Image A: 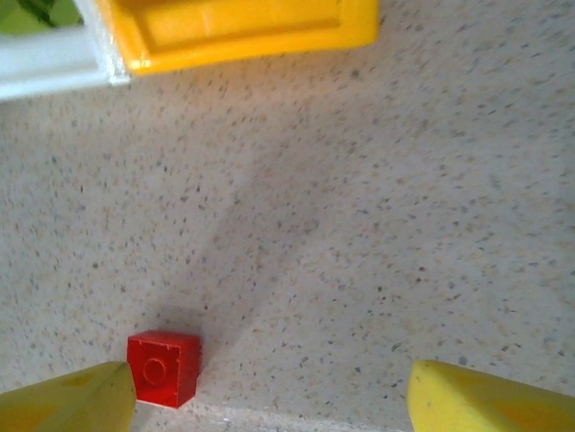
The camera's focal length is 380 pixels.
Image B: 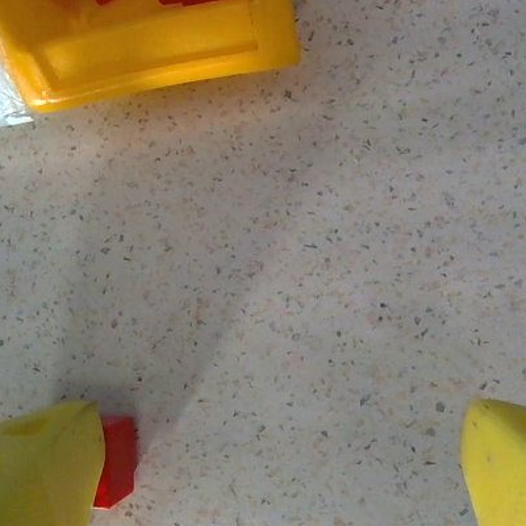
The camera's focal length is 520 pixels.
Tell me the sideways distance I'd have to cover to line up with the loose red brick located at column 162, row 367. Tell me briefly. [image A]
About 5.2 cm to the left.
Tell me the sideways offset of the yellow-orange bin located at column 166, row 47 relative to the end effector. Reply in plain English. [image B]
4.4 cm to the left to line up with the yellow-orange bin located at column 166, row 47.
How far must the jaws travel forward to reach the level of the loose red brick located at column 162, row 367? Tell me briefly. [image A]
7.3 cm in the pointing direction.
